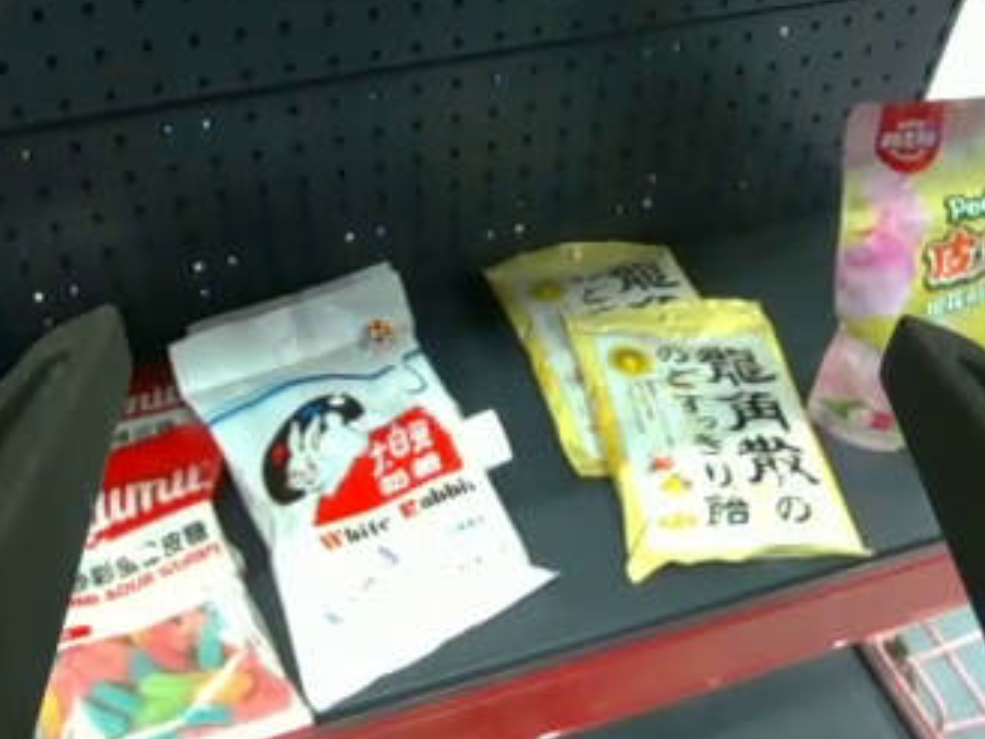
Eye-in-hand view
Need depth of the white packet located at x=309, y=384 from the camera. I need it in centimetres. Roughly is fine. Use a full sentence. The white packet located at x=309, y=384 has a depth from the camera of 55 centimetres.
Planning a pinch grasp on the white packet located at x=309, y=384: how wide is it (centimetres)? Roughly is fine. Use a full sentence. The white packet located at x=309, y=384 is roughly 12 centimetres across.
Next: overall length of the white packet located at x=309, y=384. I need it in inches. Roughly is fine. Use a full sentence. Based on the photo, the length of the white packet located at x=309, y=384 is estimated at 8 inches.
